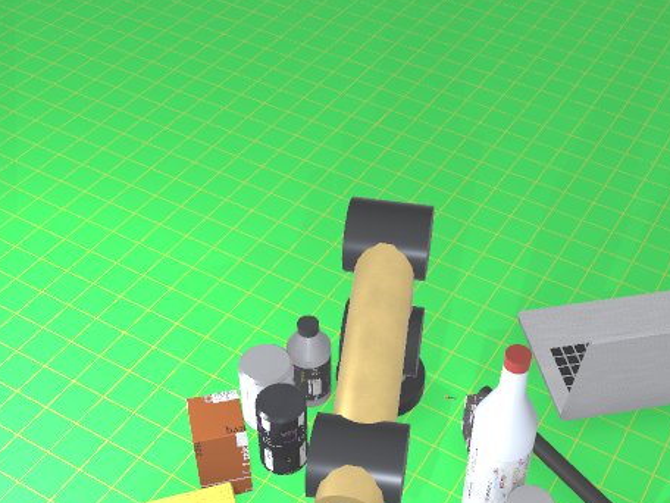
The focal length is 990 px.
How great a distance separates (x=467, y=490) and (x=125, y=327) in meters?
0.60

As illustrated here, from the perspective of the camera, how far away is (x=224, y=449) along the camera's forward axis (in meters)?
1.23

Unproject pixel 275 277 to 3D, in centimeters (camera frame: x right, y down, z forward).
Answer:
(-9.6, 4.2, 160.9)

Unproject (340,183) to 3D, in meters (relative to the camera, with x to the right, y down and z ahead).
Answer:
(0.010, -0.123, 1.786)

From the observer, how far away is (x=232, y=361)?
1.48m

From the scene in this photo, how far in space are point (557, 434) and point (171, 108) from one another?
101.6 centimetres

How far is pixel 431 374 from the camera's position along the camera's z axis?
4.777ft

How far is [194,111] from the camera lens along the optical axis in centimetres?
195.0

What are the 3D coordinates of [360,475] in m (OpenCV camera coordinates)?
(0.028, 0.244, 1.069)

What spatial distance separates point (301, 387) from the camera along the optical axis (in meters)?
1.39

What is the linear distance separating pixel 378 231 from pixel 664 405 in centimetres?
52.0

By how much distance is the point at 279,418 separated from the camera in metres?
1.25

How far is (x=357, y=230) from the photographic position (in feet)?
4.06

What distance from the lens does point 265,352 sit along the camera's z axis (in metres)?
1.34

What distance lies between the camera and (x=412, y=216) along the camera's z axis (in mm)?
1239
